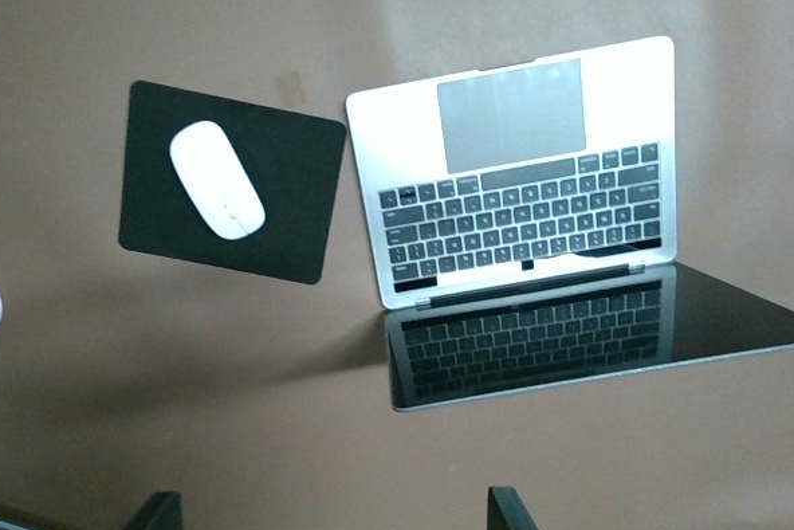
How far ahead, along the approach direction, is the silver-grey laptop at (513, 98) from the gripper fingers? 33 cm.
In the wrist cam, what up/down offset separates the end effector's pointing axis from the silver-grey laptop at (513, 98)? 22 cm up.
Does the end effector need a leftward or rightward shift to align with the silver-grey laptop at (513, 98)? Right.
